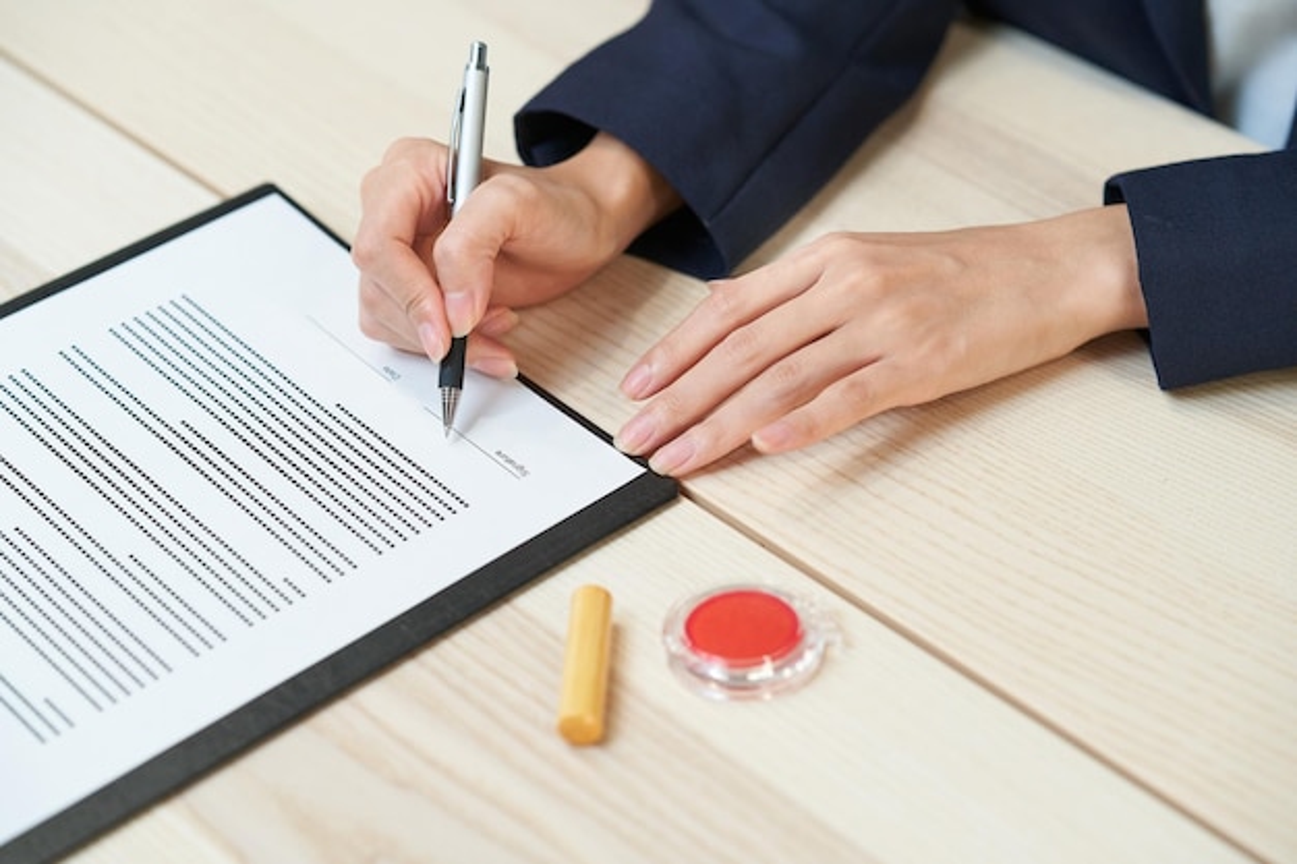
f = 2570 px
**Question:** The yellow cylindrical stamp vs the silver ballpoint pen, which is nearer the lens? Return JSON.
**Answer:** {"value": "yellow cylindrical stamp"}

**Question:** The pen clip — real length (metres)? Return JSON.
**Answer:** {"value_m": 0.040}

**Question:** Measure the width of the yellow cylindrical stamp from the image. Answer in metres. Return JSON.
**Answer:** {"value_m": 0.013}

